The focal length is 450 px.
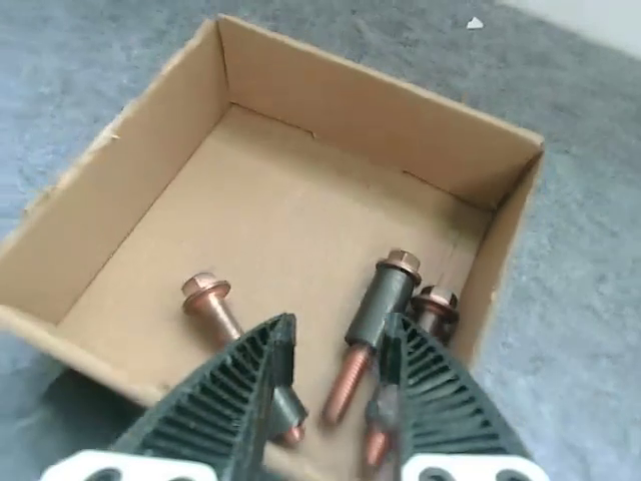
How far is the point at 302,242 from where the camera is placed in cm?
21.1

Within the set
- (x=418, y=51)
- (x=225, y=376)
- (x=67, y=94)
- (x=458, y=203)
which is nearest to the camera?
(x=225, y=376)

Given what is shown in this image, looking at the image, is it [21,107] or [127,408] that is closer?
[127,408]

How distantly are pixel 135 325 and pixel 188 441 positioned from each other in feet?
0.40

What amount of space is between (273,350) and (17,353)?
13.7 cm

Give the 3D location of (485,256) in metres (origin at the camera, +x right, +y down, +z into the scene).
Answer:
(0.065, 0.006, 0.192)

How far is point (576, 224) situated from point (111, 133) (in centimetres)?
21.3

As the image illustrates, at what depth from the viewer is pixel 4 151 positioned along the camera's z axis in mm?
227

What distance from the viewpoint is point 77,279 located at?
7.35 inches

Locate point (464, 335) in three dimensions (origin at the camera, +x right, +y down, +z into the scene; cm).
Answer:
(4.8, 3.4, 16.4)

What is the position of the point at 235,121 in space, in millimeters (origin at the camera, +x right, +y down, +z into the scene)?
(-51, -63, 239)

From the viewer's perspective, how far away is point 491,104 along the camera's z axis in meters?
0.26

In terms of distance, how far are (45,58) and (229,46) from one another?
12.8 cm

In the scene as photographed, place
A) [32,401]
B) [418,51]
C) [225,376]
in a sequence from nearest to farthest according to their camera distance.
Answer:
1. [225,376]
2. [32,401]
3. [418,51]

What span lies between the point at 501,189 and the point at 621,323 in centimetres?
7.9

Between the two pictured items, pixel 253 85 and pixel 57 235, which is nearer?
pixel 57 235

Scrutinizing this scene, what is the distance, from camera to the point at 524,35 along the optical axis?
28.3cm

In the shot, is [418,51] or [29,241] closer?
[29,241]

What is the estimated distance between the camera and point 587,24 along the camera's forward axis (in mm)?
280

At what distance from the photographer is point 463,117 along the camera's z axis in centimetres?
18.3

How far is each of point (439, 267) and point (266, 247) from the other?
0.263 ft

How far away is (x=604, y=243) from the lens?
21.9 centimetres

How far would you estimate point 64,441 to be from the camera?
17.1 centimetres
